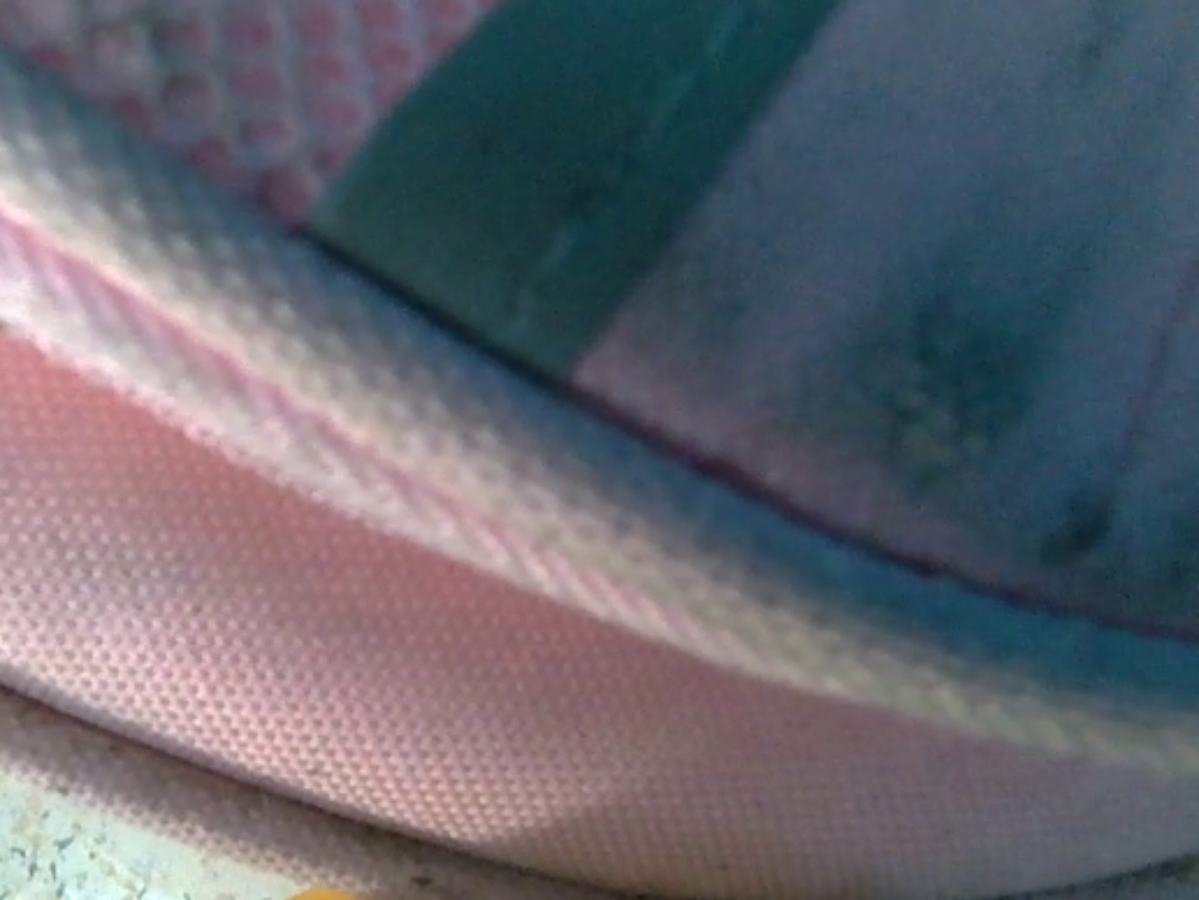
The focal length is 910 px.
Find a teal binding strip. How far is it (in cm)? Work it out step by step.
Position in the image: (527, 184)
Edges: (479, 27), (698, 194)
Apparent span = sqrt((698 - 479)^2 + (194 - 27)^2) = 275 px
True span ≈ 1.3 cm
Distance = focal length * true span / apparent span = 910 * 1.3 / 275 = 4.3 cm
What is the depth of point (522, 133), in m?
0.04
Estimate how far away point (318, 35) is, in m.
0.04
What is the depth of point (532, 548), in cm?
4.6
